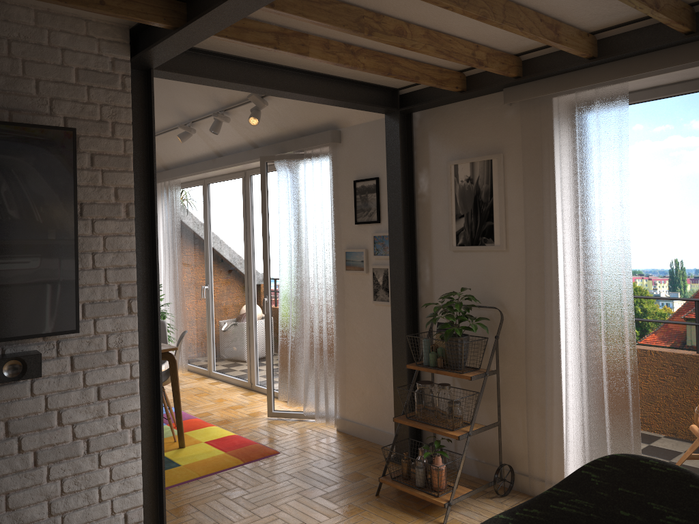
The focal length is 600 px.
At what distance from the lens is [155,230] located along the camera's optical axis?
2.88 meters

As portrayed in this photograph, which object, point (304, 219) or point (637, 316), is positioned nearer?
point (637, 316)

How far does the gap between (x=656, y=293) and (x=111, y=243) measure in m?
2.72

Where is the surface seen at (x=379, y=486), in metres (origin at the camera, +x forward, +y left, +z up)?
(3.56, -0.17, -1.48)

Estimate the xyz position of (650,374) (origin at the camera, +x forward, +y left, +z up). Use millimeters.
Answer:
(3204, -1597, -731)

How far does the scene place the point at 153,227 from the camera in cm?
289

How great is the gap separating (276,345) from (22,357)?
2960mm

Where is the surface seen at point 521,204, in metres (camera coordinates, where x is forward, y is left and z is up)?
(3.51, -1.00, 0.19)

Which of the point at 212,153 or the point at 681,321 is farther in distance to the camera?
the point at 212,153

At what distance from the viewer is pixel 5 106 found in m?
2.38

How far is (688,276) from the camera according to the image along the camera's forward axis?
3.06 m

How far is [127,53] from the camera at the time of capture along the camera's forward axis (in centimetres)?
270

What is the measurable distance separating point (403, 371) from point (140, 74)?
242cm

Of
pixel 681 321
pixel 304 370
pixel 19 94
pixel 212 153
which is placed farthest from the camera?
pixel 212 153

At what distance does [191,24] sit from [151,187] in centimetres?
89

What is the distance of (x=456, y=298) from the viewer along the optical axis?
3885 millimetres

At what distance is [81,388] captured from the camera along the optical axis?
8.34 feet

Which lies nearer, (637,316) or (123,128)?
(123,128)

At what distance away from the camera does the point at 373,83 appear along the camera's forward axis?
12.6ft

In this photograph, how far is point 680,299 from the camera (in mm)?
3086

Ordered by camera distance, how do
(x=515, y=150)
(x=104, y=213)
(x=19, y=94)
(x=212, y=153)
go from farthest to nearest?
1. (x=212, y=153)
2. (x=515, y=150)
3. (x=104, y=213)
4. (x=19, y=94)

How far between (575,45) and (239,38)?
5.19ft

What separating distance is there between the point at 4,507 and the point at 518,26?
2.84 meters
